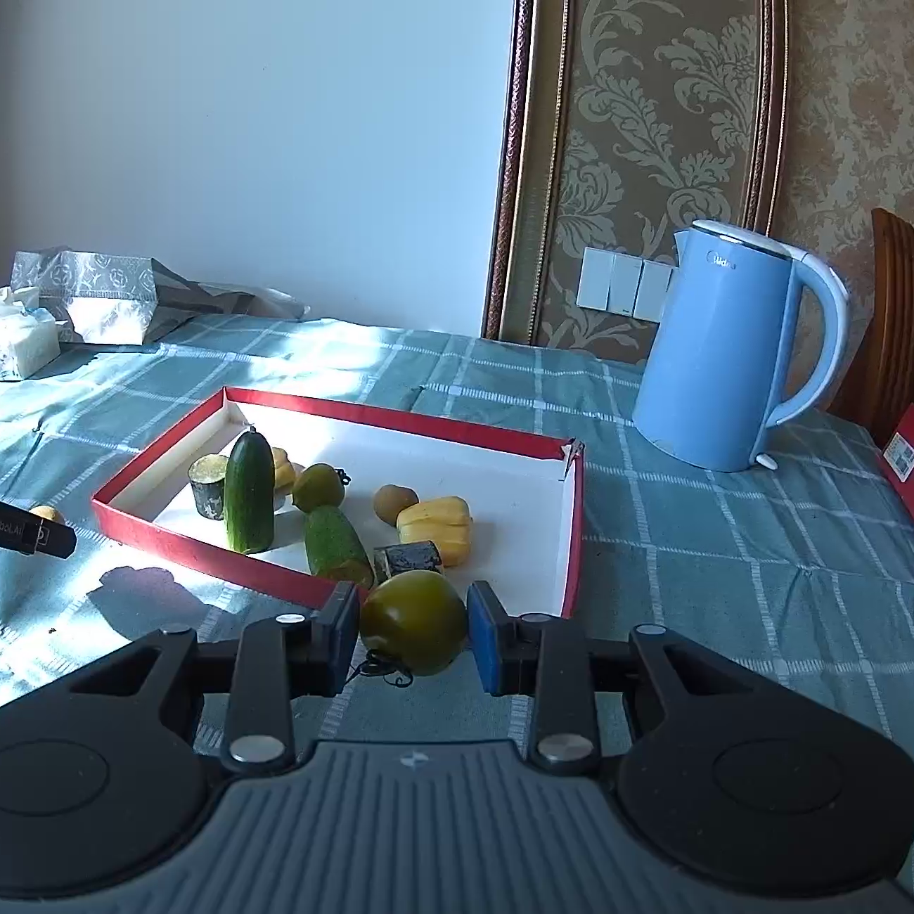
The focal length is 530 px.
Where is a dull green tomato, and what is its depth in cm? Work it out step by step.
Pixel: (414, 619)
Edge pixels: (390, 578), (438, 672)
Size in pixels = sqrt((438 - 390)^2 + (672 - 578)^2) = 106 px
Actual size ≈ 2.9 cm
Depth = focal length * actual size / size in pixels = 530 * 2.9 / 106 = 14.5 cm
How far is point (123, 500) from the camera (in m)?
0.344
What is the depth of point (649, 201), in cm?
61.6
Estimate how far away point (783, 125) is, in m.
0.494
